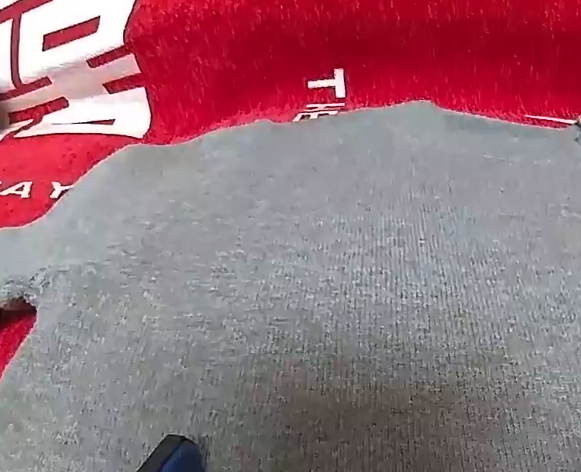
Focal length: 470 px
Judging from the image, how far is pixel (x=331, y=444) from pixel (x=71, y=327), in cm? ~10.2 cm
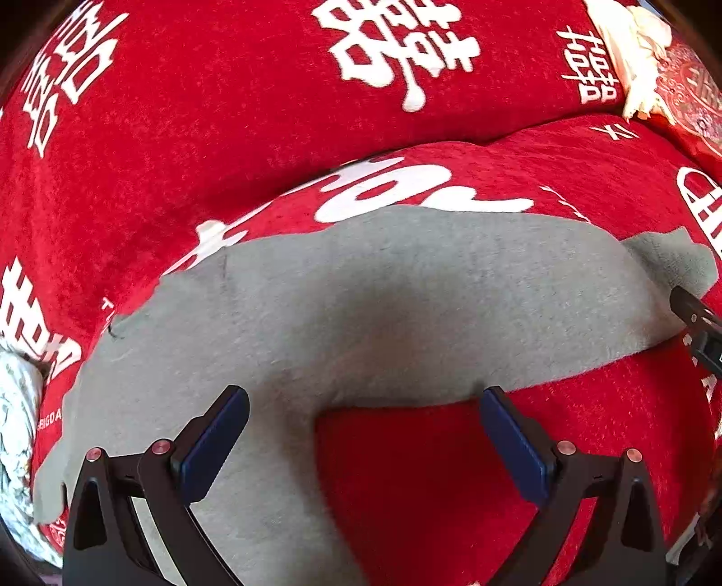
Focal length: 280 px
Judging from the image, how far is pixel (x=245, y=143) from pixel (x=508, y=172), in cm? ~27.5 cm
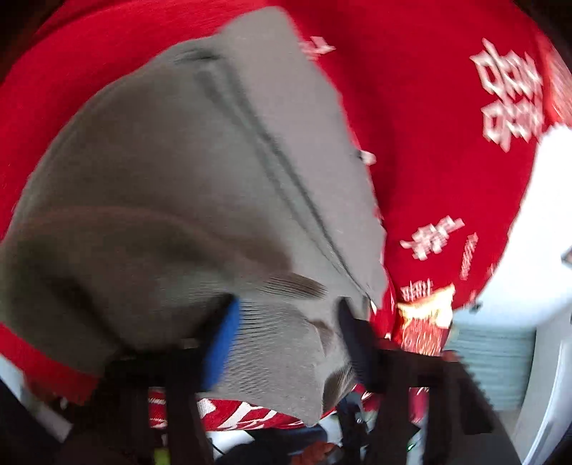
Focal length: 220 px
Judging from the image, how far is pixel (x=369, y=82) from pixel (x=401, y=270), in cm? ~64.1 cm
